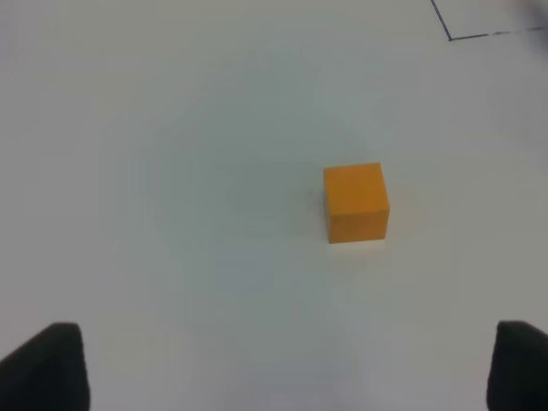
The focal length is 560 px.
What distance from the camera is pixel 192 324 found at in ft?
1.184

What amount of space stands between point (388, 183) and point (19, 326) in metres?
0.271

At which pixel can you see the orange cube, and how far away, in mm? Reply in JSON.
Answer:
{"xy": [356, 202], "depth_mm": 362}

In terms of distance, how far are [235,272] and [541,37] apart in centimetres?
34.0

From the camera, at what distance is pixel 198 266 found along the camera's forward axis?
0.384 metres

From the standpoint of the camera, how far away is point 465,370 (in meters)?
0.333

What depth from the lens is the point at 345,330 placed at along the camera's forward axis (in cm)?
35.2

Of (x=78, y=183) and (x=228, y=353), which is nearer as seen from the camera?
(x=228, y=353)

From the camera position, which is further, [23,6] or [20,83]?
[23,6]

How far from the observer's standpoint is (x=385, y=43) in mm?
499

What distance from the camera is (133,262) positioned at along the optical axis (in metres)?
0.390

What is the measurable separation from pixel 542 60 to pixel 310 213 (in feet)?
0.810

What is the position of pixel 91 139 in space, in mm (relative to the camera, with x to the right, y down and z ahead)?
(-150, -54, 458)

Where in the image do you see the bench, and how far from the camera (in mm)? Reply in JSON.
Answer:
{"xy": [165, 164], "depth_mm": 438}

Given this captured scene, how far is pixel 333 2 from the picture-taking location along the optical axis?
1.766ft

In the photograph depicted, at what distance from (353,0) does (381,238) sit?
0.269 m

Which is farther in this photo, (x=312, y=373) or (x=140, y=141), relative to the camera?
(x=140, y=141)

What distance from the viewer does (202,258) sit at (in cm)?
38.8

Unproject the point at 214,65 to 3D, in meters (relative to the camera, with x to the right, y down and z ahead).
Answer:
(-0.053, -0.125, 0.499)
